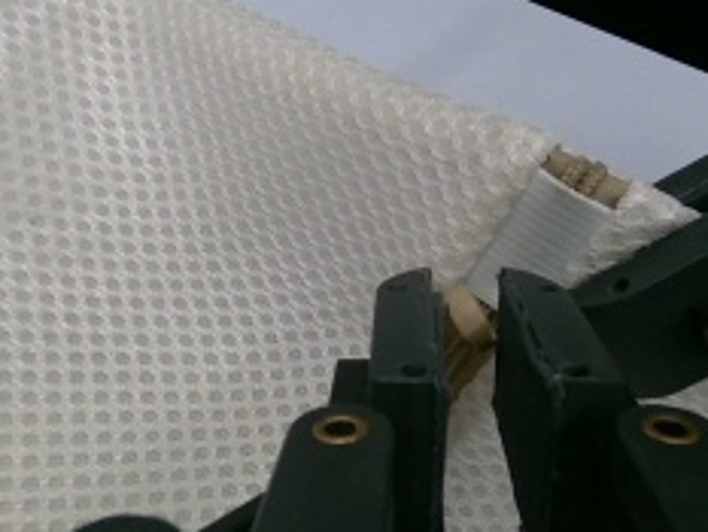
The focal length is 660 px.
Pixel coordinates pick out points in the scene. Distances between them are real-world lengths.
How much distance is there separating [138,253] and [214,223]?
19 millimetres

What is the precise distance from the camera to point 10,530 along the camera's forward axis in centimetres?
11.9

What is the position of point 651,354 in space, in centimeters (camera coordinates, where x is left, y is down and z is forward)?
(-5.2, 1.5, 11.1)

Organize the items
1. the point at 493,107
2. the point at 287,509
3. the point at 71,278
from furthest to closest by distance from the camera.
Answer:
1. the point at 493,107
2. the point at 71,278
3. the point at 287,509

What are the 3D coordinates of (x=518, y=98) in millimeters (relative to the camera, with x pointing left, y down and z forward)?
(-59, -60, 234)

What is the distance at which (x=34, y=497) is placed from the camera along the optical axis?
0.122 m

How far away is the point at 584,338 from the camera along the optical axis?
7.6cm

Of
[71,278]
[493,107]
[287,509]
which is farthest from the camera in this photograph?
[493,107]

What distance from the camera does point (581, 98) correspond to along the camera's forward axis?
239mm

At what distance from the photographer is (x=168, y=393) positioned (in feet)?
0.455

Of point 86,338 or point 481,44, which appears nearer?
point 86,338

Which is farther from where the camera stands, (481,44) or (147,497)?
(481,44)

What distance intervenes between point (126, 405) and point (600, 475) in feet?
0.328

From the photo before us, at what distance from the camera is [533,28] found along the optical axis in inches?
10.62

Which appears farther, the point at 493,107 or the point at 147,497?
the point at 493,107

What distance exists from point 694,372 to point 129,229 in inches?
4.94

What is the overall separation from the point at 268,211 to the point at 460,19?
0.497ft

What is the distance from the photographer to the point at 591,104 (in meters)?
0.237

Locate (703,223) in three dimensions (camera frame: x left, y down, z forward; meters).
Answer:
(-0.060, -0.007, 0.110)

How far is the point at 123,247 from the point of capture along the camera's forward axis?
0.515ft

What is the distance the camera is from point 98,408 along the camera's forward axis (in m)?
0.135

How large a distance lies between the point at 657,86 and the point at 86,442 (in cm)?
23.4

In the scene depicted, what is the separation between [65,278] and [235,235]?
0.127 feet
